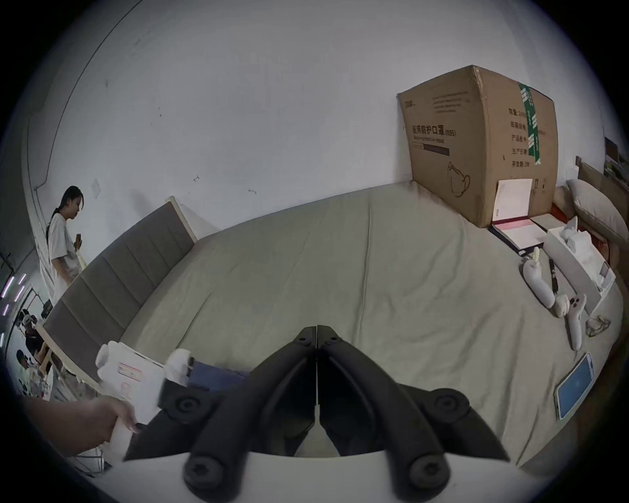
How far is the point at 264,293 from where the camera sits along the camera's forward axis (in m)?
0.492

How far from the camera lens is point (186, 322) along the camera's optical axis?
473 mm

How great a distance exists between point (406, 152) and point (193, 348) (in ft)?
4.103

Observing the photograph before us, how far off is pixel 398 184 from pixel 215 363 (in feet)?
3.587

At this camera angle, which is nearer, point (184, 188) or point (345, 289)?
point (345, 289)

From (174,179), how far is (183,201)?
0.175 meters

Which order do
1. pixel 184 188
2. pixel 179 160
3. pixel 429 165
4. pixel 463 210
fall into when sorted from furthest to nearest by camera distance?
pixel 184 188, pixel 179 160, pixel 429 165, pixel 463 210

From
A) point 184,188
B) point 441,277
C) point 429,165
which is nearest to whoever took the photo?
point 441,277

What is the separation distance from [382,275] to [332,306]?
14.0 centimetres

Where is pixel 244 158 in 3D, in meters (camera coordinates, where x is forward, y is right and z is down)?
(0.919, -0.396, -0.528)

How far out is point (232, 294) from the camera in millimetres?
528

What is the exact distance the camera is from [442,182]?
62.1 centimetres

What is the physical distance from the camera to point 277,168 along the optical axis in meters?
0.953

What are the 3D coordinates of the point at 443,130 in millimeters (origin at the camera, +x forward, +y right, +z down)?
(475, 470, -442)

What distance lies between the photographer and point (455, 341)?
0.235 metres

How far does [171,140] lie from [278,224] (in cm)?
94.3

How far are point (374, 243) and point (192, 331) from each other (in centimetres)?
59.7

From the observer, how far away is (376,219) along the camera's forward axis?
0.648 meters

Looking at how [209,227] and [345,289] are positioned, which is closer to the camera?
[345,289]

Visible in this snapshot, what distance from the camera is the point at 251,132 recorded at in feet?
2.739

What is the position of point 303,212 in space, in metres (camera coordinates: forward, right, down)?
(0.922, -0.053, -0.199)

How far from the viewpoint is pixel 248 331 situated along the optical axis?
1.285ft

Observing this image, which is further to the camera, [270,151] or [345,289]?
[270,151]
